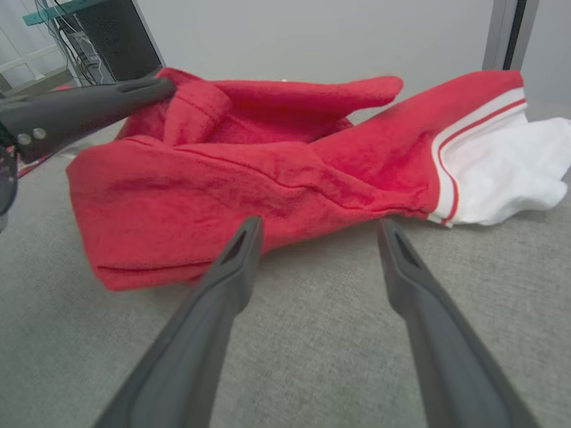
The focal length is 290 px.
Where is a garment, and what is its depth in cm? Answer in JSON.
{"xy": [254, 173], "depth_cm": 14.1}
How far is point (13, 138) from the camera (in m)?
0.107
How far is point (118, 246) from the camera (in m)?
0.139
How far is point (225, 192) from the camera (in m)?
0.143
